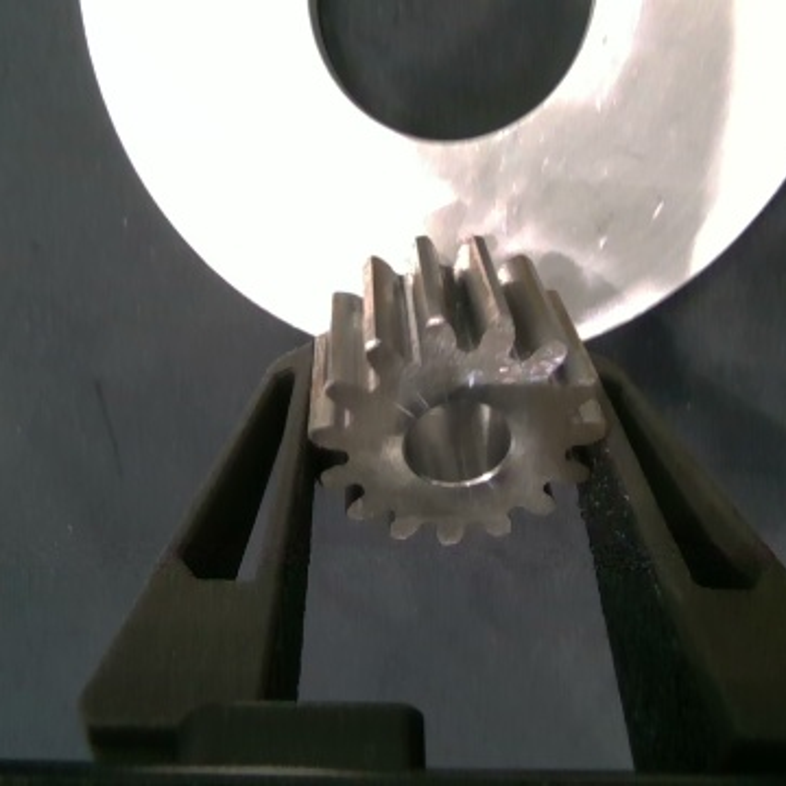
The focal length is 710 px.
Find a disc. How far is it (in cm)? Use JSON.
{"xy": [616, 186], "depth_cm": 13.7}
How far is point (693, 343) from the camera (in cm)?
15.1
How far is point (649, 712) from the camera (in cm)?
8.1
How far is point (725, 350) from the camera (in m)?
0.151
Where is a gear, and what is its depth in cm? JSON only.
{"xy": [457, 383], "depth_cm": 9.5}
